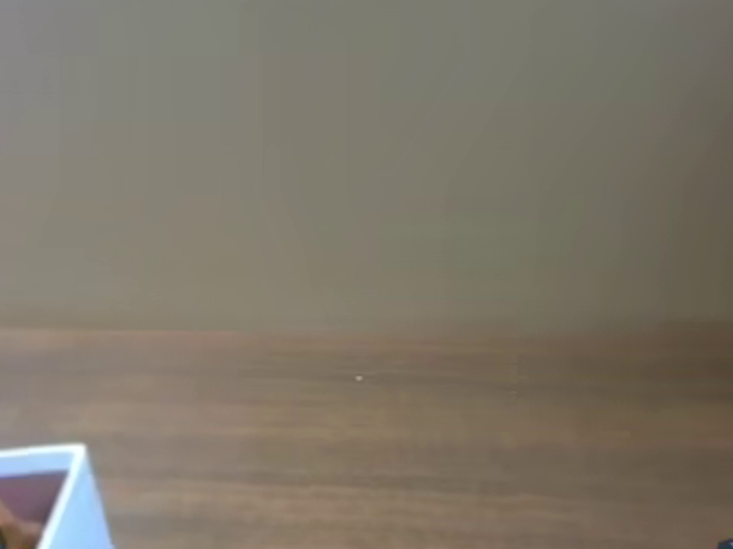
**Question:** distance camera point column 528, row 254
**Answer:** Depth: 0.619 m.

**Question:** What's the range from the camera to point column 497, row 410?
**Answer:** Its depth is about 0.511 m.

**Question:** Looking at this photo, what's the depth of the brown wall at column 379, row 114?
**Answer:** Estimated at 0.579 m.

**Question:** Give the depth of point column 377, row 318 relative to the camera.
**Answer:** It's about 0.660 m away.

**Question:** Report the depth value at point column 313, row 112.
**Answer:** 0.583 m from the camera.

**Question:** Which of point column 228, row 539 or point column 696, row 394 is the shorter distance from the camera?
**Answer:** point column 228, row 539

